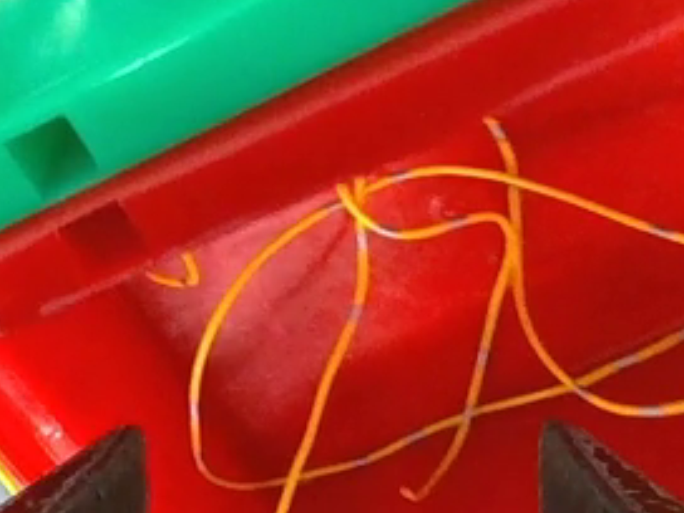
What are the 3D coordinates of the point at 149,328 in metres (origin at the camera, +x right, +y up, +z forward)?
(-0.037, -0.014, 0.189)

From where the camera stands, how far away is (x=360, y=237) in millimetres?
187

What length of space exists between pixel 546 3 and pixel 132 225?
4.5 cm

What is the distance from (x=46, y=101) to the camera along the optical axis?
0.093 metres

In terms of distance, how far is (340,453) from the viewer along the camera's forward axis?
0.210 metres

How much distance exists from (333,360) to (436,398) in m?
0.025

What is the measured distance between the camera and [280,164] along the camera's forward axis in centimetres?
9.8

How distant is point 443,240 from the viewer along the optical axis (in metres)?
0.191

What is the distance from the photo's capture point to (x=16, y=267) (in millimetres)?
99

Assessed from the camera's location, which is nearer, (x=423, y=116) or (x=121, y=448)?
(x=423, y=116)

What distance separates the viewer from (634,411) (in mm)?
192

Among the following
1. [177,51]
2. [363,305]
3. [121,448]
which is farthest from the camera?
[363,305]

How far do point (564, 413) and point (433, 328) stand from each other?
0.107 feet

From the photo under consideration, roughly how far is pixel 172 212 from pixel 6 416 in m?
0.072

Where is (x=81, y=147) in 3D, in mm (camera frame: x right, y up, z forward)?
(-25, 10, 96)

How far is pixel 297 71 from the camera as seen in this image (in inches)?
3.72

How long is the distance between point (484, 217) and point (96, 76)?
10.8 centimetres

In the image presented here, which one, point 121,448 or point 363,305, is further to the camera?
point 363,305

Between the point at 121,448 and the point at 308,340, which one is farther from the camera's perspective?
the point at 308,340

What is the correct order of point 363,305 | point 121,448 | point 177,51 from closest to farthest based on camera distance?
point 177,51 → point 121,448 → point 363,305

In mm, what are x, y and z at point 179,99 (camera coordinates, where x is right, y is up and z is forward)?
(-15, 15, 94)

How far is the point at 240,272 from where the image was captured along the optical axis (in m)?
0.188

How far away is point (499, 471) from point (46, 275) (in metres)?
0.123
